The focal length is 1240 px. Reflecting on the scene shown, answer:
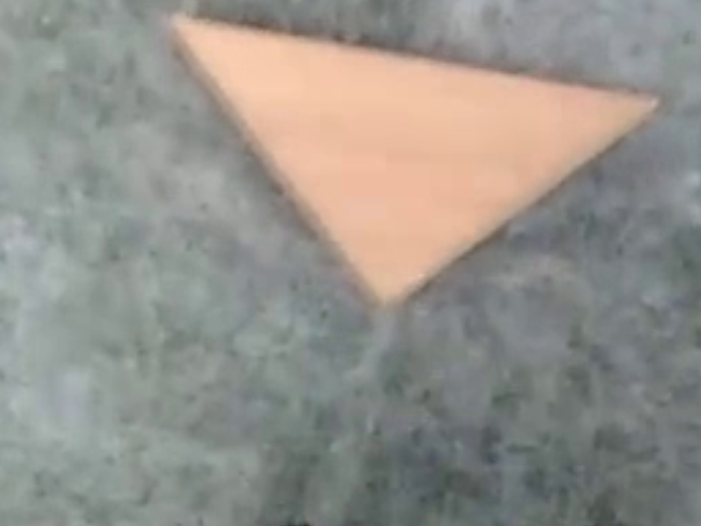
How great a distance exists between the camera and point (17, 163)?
127mm

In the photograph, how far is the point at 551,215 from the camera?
13.2 centimetres

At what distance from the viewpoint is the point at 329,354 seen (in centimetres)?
12.9

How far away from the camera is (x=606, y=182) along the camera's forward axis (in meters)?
0.133

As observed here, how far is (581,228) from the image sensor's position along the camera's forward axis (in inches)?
5.22

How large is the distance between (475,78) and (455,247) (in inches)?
0.66

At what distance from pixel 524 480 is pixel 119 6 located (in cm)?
6.4

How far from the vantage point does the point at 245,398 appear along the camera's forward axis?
0.421 ft

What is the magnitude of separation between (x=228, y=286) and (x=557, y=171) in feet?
0.117

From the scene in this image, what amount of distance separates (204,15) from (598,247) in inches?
1.88

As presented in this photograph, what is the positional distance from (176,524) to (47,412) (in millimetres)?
17

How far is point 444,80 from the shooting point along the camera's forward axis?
12.4 centimetres

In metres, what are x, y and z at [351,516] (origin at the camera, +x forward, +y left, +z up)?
(0.129, 0.000, -0.027)

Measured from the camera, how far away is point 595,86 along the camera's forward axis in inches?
5.19

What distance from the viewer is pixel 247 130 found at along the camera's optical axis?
0.125 meters

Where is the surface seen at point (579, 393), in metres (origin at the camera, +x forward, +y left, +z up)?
(0.132, -0.025, -0.014)

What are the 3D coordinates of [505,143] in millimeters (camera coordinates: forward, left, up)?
(124, -15, 12)
